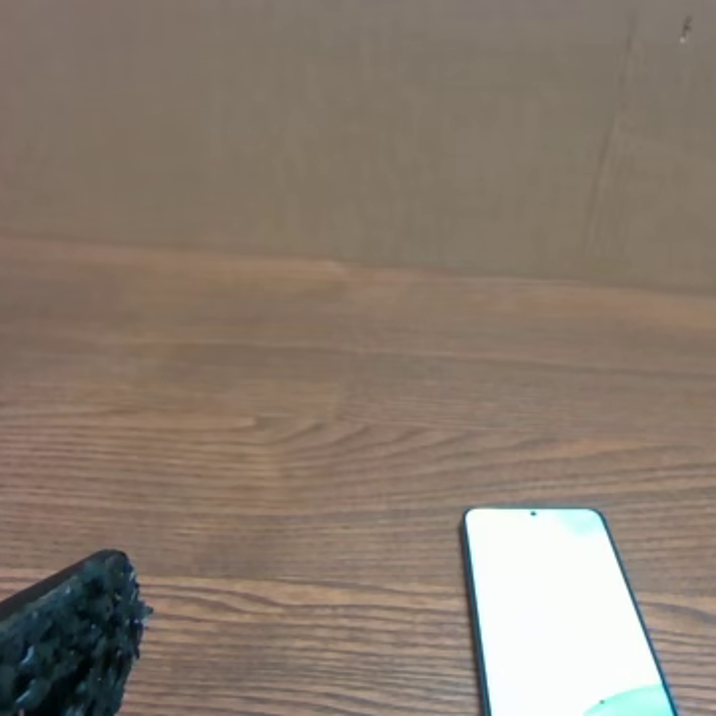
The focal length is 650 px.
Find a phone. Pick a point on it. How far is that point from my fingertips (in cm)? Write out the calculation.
Where the fingertips would meet: pixel (451, 588), depth ≈ 9.5 cm
Phone: pixel (567, 663), depth ≈ 26.5 cm
Forward = object depth - fingertip depth = 26.5 - 9.5 = 17.0 cm
Right of the fingertips ≈ 4.6 cm
Down from the fingertips ≈ 9.1 cm
Distance = sqrt(forward^2 + right^2 + down^2) = sqrt(17.0^2 + 4.6^2 + 9.1^2) = 19.8 cm
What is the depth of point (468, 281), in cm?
60.8
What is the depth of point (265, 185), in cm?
58.5
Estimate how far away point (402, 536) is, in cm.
32.7
